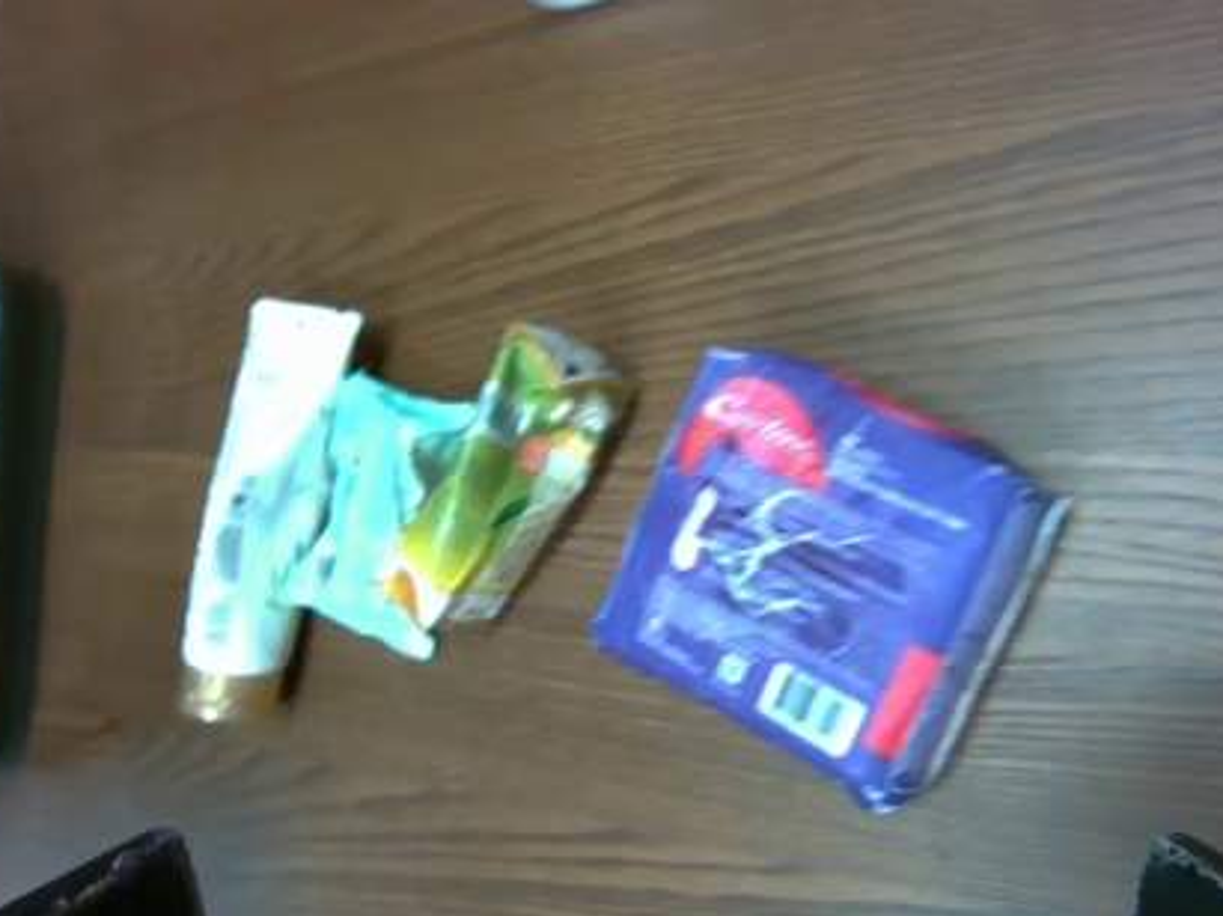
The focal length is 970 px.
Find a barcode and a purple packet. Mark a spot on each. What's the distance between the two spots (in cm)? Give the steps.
Barcode: pixel (819, 712), depth: about 31.9 cm
Purple packet: pixel (843, 536), depth: about 31.8 cm
Gap across the image: about 5.8 cm
Depth gap = 31.9 - 31.8 = 0.1 cm
Straight-line distance = sqrt(gap across the image^2 + depth gap^2) = sqrt(5.8^2 + 0.1^2) = 5.8 cm
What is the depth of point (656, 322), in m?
0.423
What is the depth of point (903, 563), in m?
0.309
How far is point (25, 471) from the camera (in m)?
0.610
